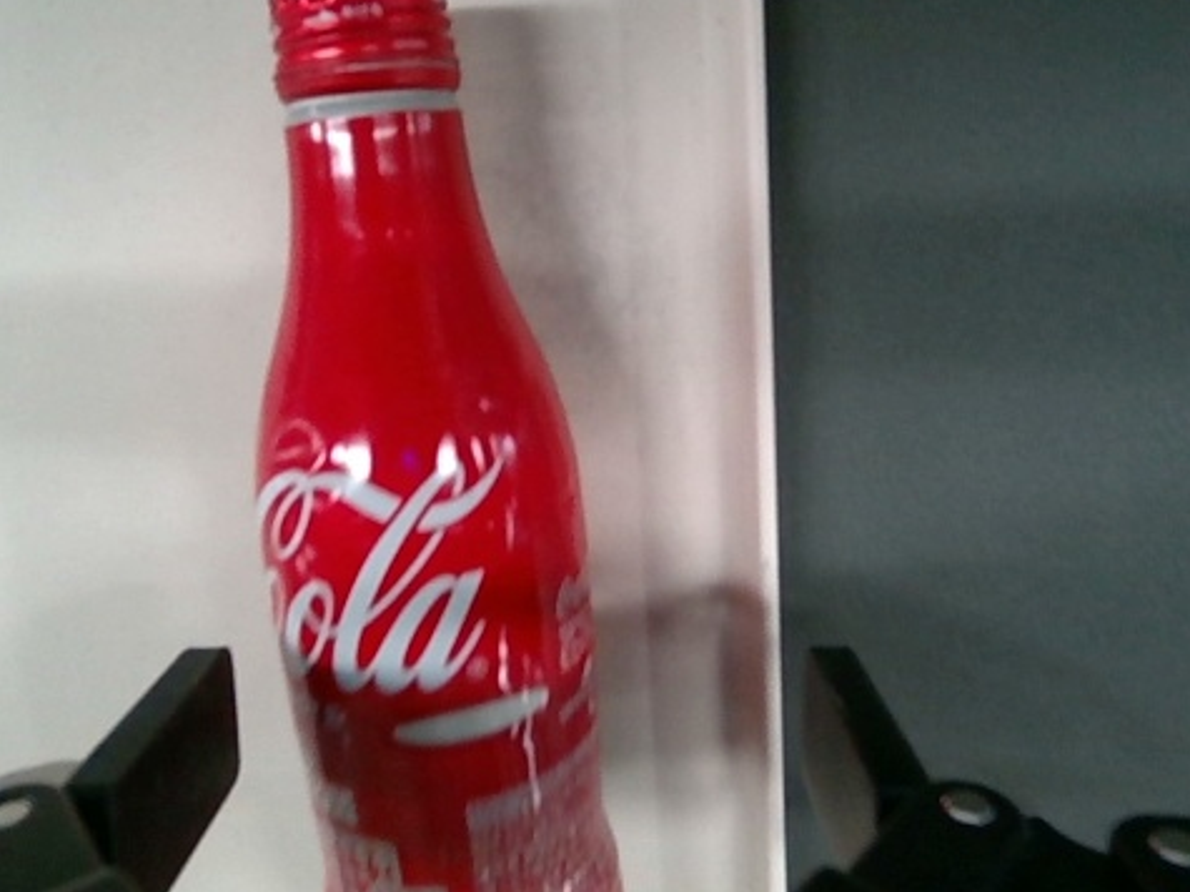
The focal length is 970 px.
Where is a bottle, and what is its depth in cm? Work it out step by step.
Pixel: (414, 560)
Opposite edges: (256, 473), (570, 439)
Size in the image = √((570 - 256)² + (473 - 439)²) = 316 px
Physical size ≈ 4.8 cm
Depth = focal length · physical size / size in the image = 970 · 4.8 / 316 = 14.7 cm
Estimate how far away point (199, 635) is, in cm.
20.0
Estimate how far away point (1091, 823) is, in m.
0.20
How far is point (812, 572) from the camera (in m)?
0.19
